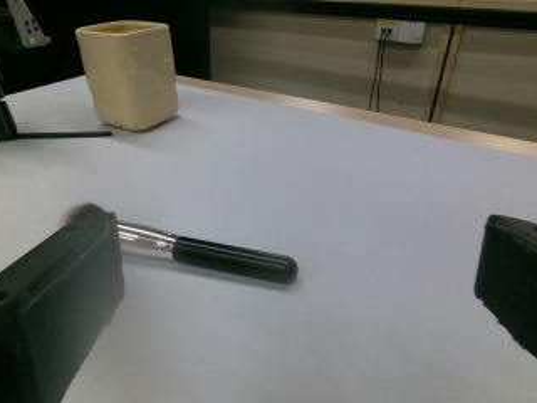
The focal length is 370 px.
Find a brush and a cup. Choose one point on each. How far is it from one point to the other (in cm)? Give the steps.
Brush: pixel (203, 252), depth ≈ 23.3 cm
Cup: pixel (130, 74), depth ≈ 38.8 cm
Offset in the image plane ≈ 19.8 cm
Depth offset = 38.8 - 23.3 = 15.5 cm
Straight-line distance = √(offset in the image plane² + depth offset²) = √(19.8² + 15.5²) = 25.1 cm
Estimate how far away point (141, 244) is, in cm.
24.0
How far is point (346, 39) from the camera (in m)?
1.43
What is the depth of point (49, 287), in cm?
6.2
